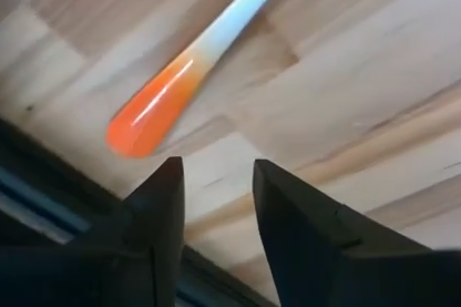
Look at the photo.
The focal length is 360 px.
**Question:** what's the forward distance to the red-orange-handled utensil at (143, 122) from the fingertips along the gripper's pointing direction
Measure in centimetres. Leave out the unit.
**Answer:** 3.0

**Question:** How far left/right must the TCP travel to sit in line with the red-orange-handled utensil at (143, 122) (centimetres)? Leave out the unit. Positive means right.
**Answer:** -2.7

